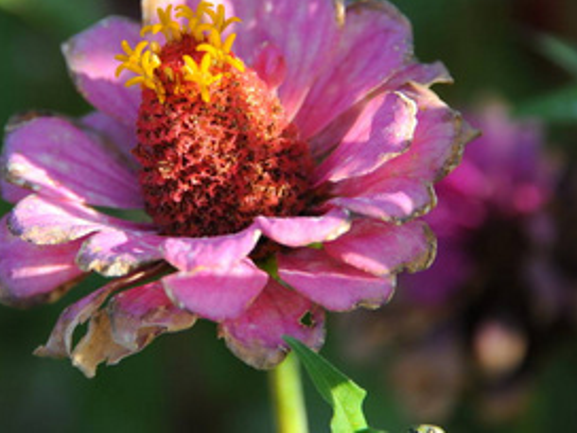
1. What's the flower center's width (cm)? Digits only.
1.8
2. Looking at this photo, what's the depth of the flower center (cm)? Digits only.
22.5
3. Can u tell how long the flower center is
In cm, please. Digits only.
2.8
